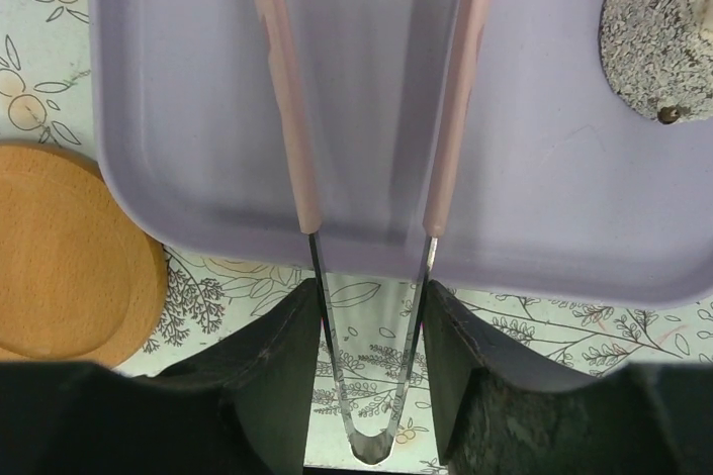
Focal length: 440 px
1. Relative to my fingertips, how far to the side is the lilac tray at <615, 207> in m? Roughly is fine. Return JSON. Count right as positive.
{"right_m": 0.09}
